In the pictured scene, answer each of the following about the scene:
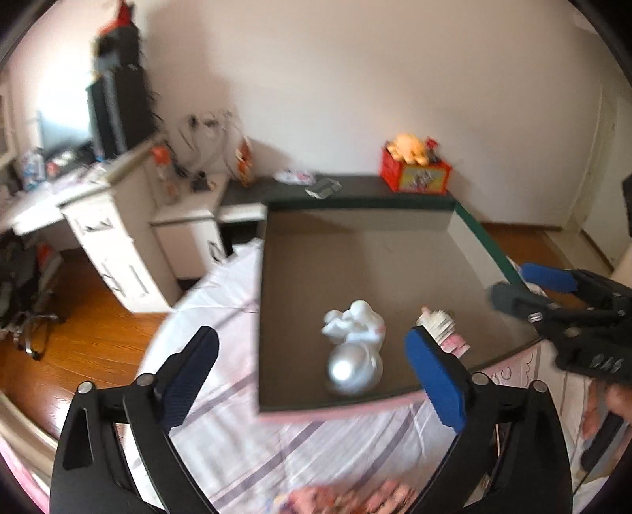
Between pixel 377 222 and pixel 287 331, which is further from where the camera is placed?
pixel 377 222

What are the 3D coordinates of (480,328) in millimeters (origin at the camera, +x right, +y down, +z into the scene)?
(189, 76, 213)

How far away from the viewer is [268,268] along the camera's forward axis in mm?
252

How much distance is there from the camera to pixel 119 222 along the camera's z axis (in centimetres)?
65.1

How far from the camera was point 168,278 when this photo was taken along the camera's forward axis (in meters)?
1.015

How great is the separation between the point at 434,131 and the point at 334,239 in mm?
1219

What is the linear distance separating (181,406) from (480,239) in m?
0.342

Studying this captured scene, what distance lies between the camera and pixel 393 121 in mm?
1043

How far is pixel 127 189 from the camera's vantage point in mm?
669

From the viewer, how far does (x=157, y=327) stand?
0.978 metres

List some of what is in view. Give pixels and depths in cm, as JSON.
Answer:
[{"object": "astronaut", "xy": [354, 348], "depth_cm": 16.4}]

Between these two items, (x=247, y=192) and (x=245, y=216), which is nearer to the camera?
(x=245, y=216)

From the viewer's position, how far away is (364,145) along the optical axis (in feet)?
3.704

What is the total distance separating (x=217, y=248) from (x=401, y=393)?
0.980 m

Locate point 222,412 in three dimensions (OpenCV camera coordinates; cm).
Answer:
(-7.1, 12.4, 16.0)

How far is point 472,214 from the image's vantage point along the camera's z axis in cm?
150.2

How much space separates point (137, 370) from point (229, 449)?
40.71 inches

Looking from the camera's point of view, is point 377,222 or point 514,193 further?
point 514,193
